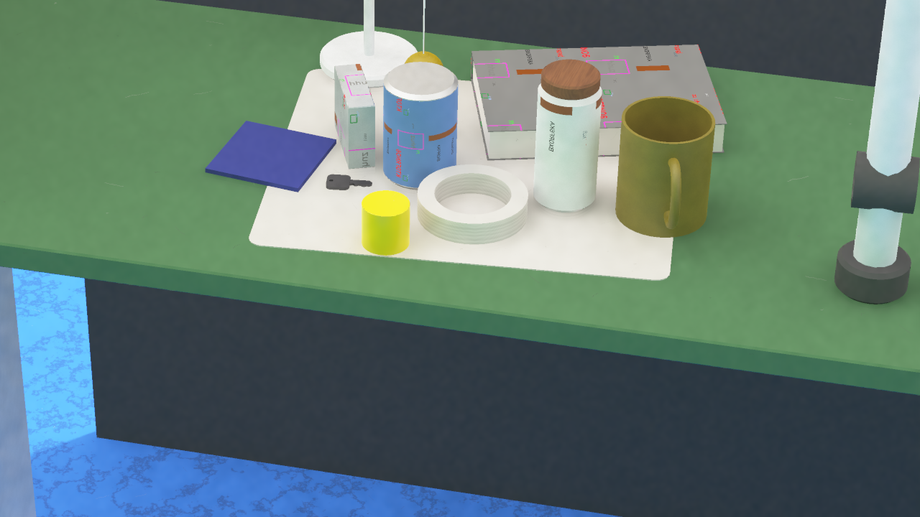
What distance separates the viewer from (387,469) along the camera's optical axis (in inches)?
136.71

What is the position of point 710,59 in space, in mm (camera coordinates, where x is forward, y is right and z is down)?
(3004, 309, -246)

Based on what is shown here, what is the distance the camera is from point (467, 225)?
7.714 ft

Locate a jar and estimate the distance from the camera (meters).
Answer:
(567, 136), 2.358 meters

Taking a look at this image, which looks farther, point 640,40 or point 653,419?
point 653,419

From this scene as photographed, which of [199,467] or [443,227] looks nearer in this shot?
[443,227]

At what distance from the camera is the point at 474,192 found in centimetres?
243.8

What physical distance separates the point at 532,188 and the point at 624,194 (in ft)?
0.367

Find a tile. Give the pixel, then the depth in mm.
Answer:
(271, 156), 2481 mm

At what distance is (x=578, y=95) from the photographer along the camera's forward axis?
2.336 metres

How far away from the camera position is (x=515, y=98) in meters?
2.530

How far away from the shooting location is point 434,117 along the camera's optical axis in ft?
7.855

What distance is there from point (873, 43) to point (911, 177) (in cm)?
74.7

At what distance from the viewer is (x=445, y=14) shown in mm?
3047

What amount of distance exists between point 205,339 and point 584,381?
0.538 metres

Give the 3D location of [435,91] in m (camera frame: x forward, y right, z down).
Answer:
(2.388, -0.024, -0.164)

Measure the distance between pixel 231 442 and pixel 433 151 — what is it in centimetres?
119.1

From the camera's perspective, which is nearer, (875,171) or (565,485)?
(875,171)

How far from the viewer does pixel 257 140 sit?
8.222 feet
